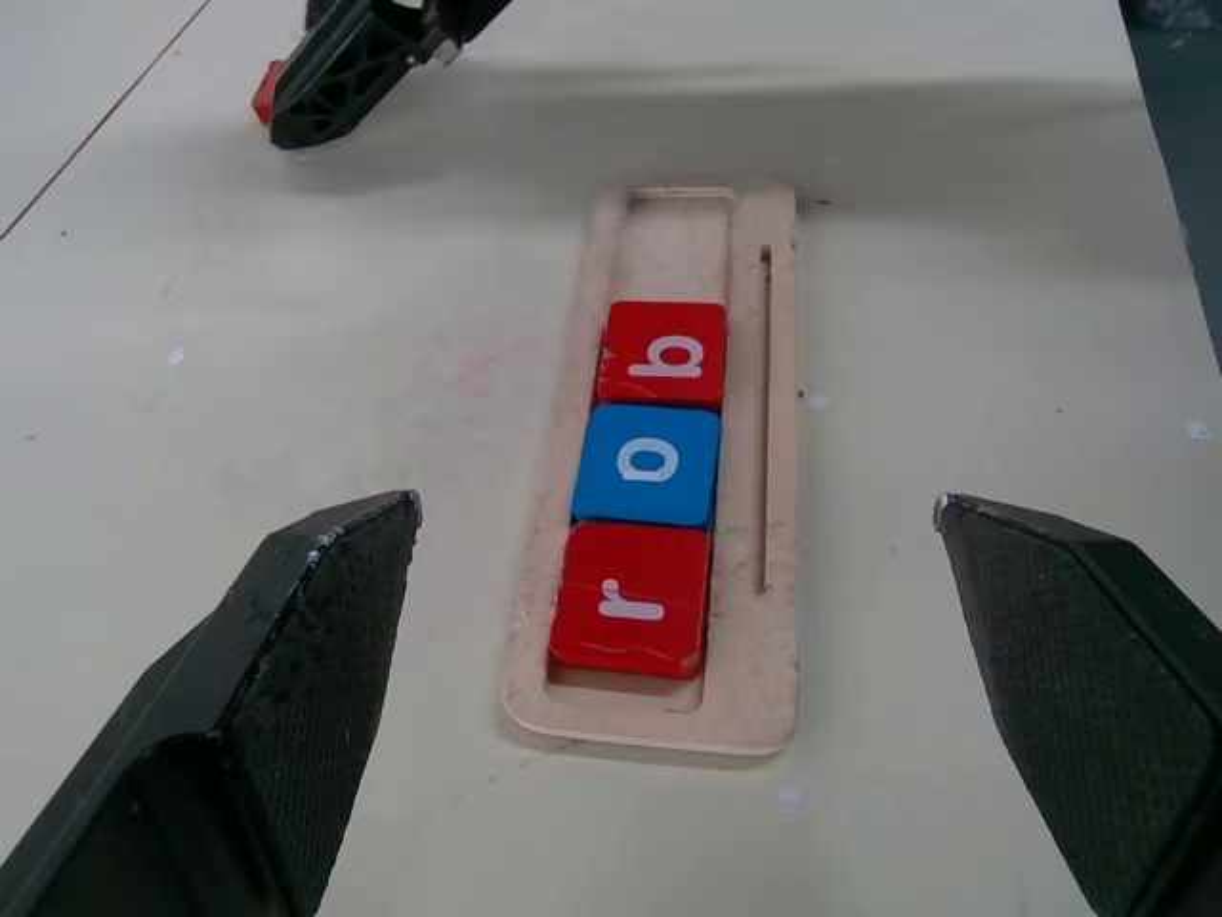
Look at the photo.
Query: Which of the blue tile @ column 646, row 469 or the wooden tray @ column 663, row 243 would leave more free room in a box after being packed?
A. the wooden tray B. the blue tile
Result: B
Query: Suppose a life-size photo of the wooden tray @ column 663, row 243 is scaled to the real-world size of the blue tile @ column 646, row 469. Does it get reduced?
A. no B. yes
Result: B
